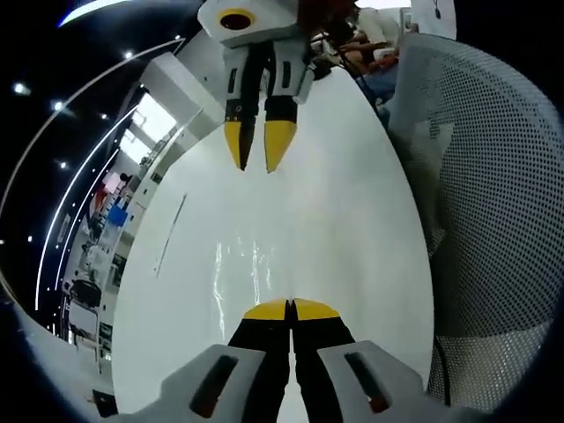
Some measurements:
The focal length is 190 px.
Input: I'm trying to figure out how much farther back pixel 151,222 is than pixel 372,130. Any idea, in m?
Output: 0.429 m
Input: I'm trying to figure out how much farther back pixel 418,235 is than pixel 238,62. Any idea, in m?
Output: 0.027 m
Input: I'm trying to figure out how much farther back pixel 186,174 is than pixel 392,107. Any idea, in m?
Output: 0.471 m
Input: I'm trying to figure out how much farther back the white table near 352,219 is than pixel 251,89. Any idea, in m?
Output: 0.060 m
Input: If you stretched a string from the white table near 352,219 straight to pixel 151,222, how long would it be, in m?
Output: 0.856 m
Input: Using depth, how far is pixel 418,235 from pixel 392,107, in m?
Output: 0.203 m
